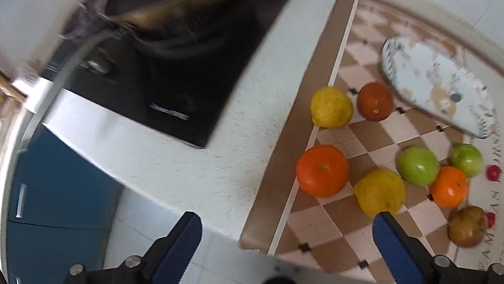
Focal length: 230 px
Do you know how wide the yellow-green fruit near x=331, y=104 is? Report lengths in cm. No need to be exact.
5
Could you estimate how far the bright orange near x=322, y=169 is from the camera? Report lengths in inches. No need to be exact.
10
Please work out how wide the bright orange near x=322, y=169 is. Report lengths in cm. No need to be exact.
6
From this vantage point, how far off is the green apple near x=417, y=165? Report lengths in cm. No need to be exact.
26
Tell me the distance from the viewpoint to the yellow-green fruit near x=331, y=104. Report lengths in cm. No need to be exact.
27
